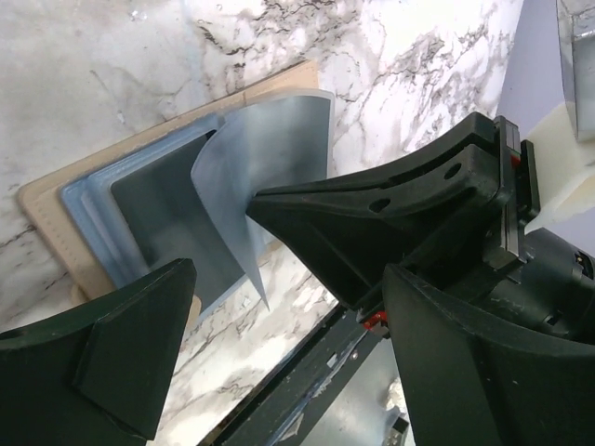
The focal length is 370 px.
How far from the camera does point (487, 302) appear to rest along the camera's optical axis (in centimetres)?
14.8

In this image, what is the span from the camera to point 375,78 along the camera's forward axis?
273mm

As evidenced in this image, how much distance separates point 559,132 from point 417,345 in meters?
0.10

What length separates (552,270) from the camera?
5.76 inches

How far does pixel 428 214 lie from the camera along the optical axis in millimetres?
145

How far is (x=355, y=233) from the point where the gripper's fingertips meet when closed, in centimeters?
4.4

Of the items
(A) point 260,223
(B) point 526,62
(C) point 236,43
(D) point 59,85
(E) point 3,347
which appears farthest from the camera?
(B) point 526,62

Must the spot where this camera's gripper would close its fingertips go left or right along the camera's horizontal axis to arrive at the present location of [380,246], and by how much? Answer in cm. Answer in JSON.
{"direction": "right", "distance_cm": 4.4}

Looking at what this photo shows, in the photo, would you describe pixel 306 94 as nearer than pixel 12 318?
No

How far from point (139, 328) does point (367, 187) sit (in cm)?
11.5

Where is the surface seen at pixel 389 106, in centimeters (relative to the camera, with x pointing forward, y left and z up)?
(30.5, -7.5, 10.2)

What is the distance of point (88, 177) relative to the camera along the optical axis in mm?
130

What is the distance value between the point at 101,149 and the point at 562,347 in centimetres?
15.1

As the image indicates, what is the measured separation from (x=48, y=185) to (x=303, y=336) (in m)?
0.24

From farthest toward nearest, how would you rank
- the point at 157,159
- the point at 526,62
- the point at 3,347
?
the point at 526,62, the point at 157,159, the point at 3,347

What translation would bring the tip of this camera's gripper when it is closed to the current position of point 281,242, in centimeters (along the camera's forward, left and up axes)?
(9.8, 0.6, 0.8)

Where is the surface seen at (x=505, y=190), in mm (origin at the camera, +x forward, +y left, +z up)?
(121, -69, 12)

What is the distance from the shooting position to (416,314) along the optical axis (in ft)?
0.34

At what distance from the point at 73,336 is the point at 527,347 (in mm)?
87

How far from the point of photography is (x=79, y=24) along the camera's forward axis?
11.8 cm

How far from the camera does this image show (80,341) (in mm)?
74

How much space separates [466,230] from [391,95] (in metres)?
0.20

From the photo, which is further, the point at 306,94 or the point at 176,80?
the point at 306,94

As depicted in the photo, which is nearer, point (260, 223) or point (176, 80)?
point (176, 80)

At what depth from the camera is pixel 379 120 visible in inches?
11.81

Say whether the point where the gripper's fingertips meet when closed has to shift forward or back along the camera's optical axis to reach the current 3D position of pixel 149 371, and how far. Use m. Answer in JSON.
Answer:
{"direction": "back", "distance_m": 0.042}

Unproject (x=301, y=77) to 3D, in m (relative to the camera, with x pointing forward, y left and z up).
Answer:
(0.209, -0.001, 0.086)
